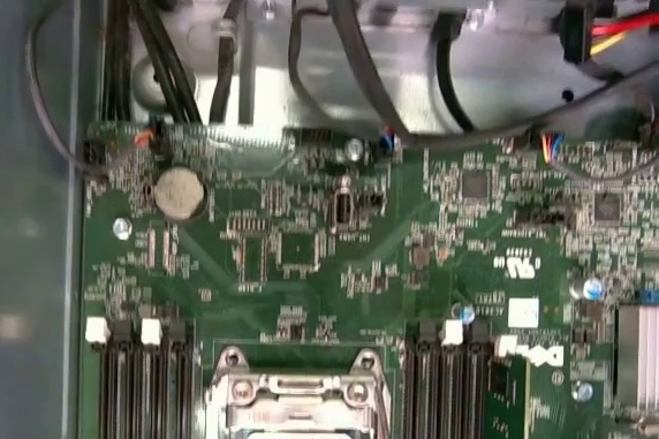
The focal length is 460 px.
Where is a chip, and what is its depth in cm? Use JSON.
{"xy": [606, 210], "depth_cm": 19.3}
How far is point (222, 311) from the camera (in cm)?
18.8
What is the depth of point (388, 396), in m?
0.189
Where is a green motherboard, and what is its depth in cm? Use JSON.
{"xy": [258, 252], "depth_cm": 18.9}
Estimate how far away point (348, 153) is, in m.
0.190
